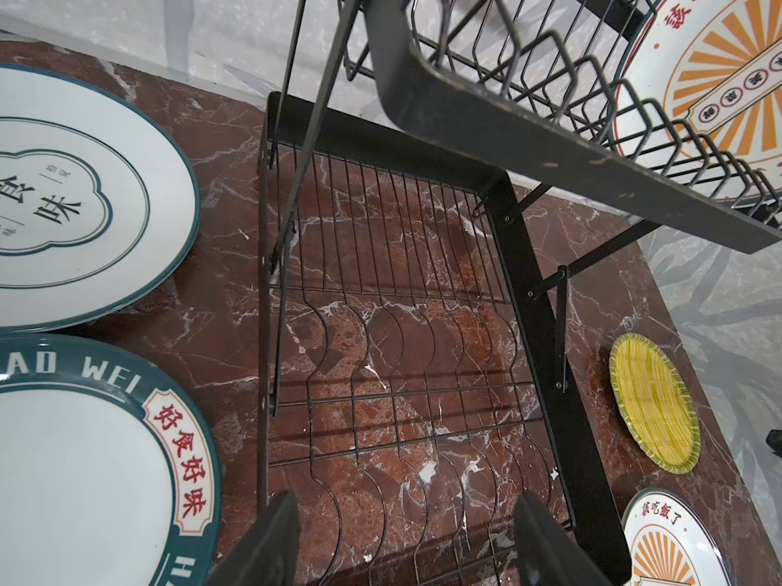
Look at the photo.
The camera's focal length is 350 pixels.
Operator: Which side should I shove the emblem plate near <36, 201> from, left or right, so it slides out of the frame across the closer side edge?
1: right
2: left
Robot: 1
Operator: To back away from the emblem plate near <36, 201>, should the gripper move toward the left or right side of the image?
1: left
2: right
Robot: 2
